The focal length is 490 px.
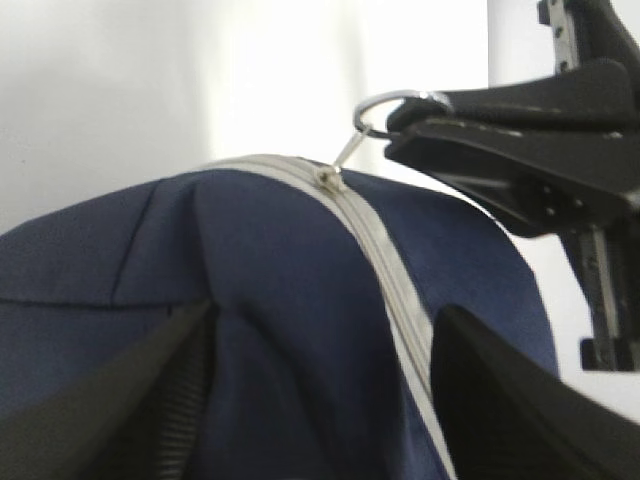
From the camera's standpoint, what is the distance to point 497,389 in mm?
85

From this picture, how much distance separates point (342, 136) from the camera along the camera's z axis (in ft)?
1.389

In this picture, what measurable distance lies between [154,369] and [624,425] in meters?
0.072

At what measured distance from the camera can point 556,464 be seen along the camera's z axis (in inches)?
2.54

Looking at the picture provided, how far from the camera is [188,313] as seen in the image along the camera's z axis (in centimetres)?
10.7

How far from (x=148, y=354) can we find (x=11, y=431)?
0.027 metres

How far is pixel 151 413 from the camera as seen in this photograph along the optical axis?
79mm

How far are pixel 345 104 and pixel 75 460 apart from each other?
0.396m

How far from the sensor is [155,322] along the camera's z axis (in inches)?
4.97

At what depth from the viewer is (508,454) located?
0.080 metres

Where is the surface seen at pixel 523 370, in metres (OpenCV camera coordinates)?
(0.036, 0.026, 0.087)

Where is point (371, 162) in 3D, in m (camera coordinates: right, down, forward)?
(0.048, -0.057, 0.460)

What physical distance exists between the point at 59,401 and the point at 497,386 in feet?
0.229

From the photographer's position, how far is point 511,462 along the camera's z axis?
0.260ft

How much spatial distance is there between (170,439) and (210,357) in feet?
0.079

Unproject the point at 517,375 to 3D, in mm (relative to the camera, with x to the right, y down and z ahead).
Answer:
(34, 26, 85)

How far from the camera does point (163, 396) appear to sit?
85mm

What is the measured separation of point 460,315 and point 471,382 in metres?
0.018
